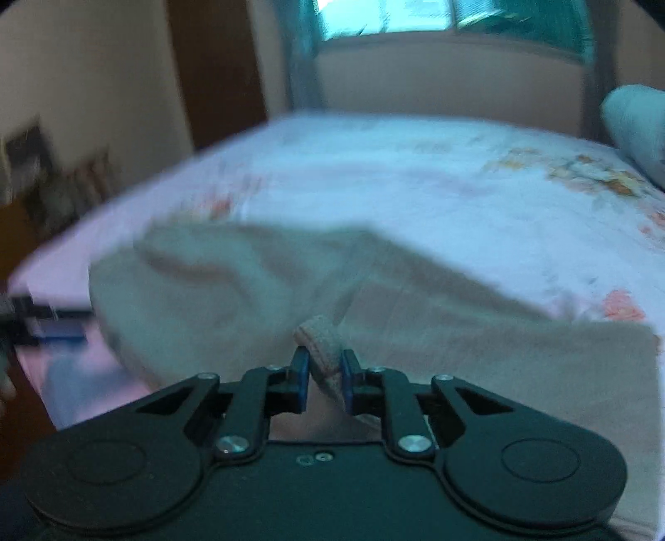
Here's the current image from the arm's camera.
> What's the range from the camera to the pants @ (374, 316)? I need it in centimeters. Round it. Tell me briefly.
Roughly 24 cm from the viewpoint.
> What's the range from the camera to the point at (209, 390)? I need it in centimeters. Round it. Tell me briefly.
Roughly 8 cm from the viewpoint.
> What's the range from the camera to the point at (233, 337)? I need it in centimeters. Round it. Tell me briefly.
Roughly 24 cm from the viewpoint.
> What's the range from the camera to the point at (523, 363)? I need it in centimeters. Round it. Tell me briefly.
Roughly 18 cm from the viewpoint.
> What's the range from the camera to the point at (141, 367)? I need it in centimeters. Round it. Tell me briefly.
Roughly 22 cm from the viewpoint.
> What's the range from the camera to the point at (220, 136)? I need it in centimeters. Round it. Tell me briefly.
Roughly 202 cm from the viewpoint.
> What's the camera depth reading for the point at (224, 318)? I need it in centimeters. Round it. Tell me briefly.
Close to 26 cm.
